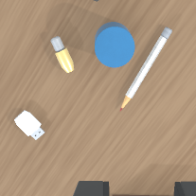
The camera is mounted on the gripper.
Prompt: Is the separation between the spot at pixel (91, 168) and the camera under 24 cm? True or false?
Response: false

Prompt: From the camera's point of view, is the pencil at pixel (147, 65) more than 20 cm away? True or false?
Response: true

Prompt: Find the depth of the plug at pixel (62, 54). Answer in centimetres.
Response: 40.3 cm

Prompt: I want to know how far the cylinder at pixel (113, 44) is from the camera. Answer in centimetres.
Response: 37.4 cm

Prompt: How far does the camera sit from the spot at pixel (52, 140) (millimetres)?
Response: 444 mm

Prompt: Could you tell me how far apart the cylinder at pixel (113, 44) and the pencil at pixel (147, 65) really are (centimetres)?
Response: 5.4 cm

